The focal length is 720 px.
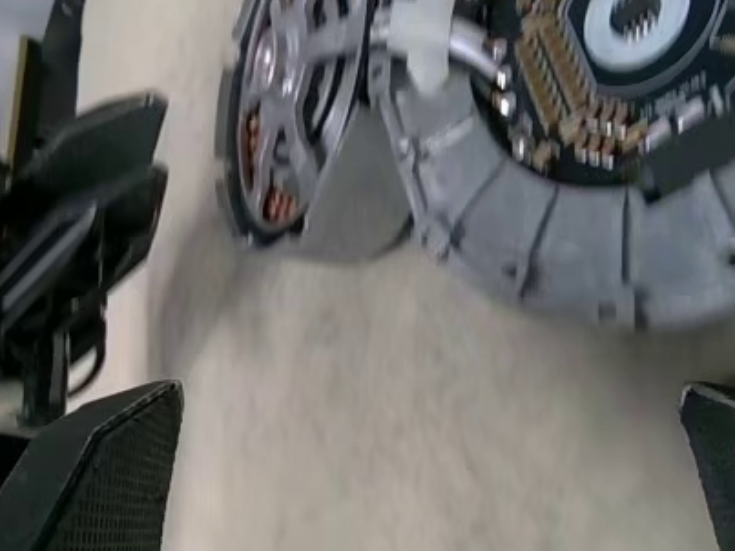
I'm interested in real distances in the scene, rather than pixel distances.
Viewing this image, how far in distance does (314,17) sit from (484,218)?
6.7cm

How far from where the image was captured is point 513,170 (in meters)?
0.109

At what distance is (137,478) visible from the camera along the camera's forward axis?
0.266 feet

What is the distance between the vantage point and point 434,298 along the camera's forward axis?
15.2 cm

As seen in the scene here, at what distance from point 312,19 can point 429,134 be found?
4.9 cm

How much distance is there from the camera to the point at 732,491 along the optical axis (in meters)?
0.084

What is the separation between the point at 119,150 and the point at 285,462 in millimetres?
108

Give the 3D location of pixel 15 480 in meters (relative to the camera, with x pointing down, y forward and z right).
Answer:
(0.020, 0.067, -0.034)

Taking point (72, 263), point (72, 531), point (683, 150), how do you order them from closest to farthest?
point (72, 531) → point (683, 150) → point (72, 263)

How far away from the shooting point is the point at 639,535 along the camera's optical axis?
0.342 feet

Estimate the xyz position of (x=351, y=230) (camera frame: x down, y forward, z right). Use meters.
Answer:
(-0.009, 0.155, -0.004)

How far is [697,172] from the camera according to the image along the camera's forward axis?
3.51 inches

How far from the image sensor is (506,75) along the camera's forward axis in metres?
0.113

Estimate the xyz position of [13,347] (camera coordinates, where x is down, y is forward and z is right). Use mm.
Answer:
(21, 210, -106)

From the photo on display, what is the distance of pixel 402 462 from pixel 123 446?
89 millimetres

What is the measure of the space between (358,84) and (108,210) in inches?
3.39

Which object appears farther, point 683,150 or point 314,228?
point 314,228

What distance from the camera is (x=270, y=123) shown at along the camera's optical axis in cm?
16.8

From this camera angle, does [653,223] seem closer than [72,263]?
Yes

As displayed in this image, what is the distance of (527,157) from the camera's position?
10.8cm

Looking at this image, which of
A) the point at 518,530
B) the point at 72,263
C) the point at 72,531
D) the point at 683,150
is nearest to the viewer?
the point at 72,531

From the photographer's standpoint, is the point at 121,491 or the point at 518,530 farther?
the point at 518,530
